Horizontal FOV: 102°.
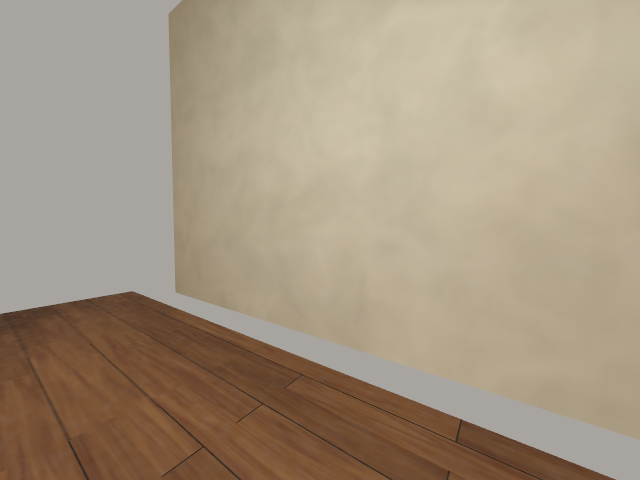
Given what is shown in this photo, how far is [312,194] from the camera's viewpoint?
5.136ft

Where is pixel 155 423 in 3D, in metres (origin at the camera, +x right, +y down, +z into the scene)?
(-0.567, 0.632, 0.893)

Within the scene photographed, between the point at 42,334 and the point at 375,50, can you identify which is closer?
the point at 375,50

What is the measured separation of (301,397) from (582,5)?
1.714 m

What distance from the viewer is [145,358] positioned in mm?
1327

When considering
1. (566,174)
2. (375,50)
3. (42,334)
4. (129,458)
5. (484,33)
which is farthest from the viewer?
(42,334)

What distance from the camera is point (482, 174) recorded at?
3.464ft

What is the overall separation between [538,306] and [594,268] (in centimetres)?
21.0

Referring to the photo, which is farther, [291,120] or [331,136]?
[291,120]

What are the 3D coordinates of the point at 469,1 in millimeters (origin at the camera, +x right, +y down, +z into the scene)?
(609, -972, 1057)

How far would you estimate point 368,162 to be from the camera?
1.345 m

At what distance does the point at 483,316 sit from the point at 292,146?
53.88 inches

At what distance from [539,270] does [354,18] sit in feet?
4.841

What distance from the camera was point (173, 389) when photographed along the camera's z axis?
107.9 centimetres

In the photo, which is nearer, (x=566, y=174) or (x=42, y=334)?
(x=566, y=174)

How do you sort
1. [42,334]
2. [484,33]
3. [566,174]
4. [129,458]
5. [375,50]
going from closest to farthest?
[129,458]
[566,174]
[484,33]
[375,50]
[42,334]

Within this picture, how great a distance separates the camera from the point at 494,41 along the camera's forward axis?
101.5cm

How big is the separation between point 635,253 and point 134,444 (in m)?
1.689

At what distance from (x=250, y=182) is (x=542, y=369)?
186.0 centimetres

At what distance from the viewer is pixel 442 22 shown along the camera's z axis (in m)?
1.118

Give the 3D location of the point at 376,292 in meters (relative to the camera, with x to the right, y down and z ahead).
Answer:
(0.294, 0.273, 1.349)

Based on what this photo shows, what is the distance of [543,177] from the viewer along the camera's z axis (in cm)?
94.6

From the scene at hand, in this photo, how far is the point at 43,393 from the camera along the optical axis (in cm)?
104.9
